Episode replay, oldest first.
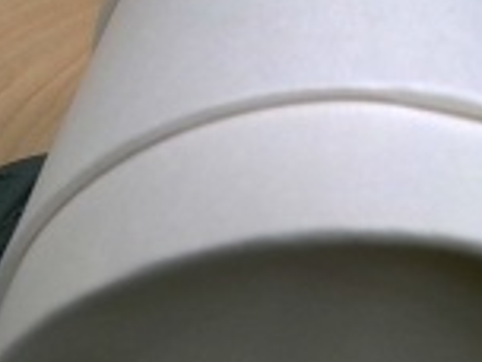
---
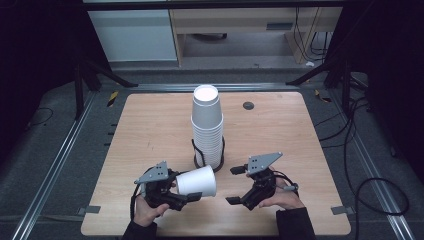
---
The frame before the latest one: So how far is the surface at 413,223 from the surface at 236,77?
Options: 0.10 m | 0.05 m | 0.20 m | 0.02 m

0.02 m

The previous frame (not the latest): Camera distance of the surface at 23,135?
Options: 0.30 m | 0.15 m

0.30 m

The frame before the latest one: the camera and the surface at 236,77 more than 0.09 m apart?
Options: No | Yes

No

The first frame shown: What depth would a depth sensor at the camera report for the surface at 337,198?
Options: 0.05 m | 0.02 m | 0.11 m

0.05 m

